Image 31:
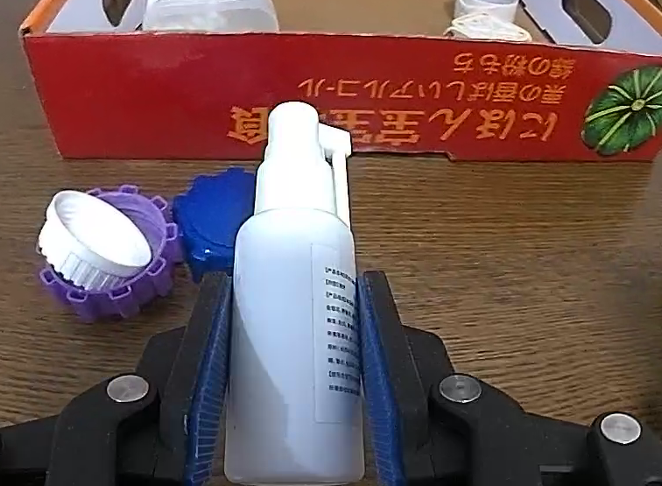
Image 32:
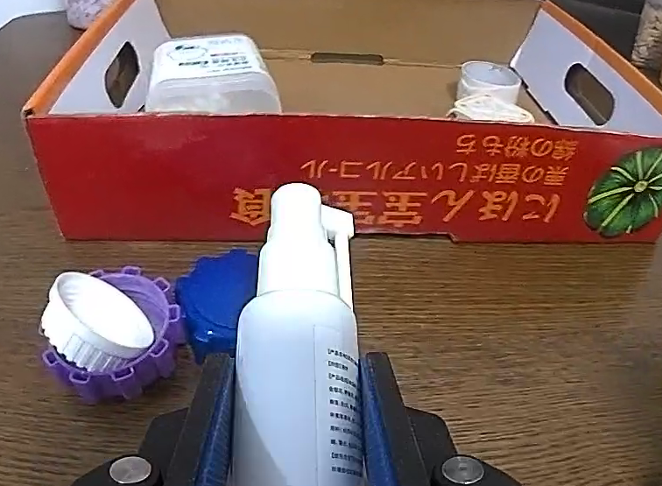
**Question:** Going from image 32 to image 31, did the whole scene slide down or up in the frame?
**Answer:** Up.

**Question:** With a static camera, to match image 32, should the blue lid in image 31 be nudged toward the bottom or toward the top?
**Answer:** Toward the bottom.

